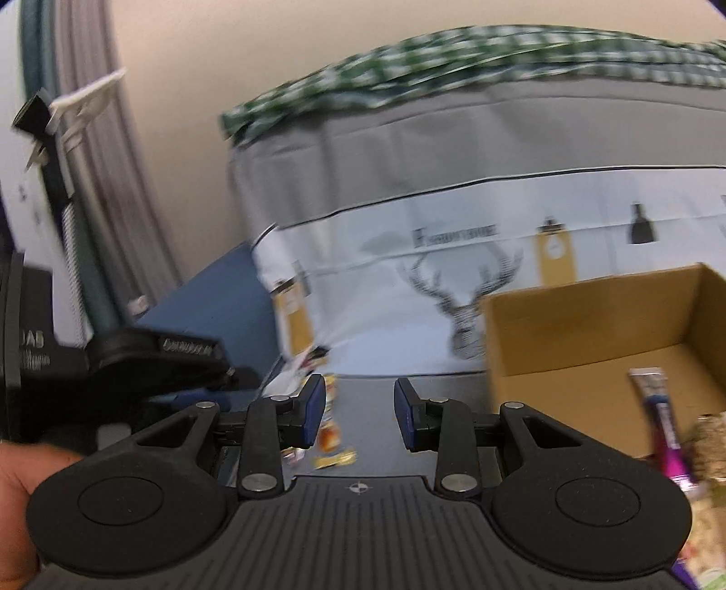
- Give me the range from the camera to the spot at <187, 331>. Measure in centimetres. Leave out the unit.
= 35.3
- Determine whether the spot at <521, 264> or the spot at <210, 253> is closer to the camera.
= spot at <521, 264>
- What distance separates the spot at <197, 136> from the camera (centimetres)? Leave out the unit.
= 72.5
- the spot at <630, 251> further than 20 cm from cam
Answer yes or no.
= yes
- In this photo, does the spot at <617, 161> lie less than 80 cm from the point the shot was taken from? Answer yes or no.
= yes
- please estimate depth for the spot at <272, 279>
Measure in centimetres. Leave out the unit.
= 48.7
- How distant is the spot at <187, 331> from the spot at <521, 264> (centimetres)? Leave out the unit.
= 46.2
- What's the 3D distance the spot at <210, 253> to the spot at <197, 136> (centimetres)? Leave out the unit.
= 32.5
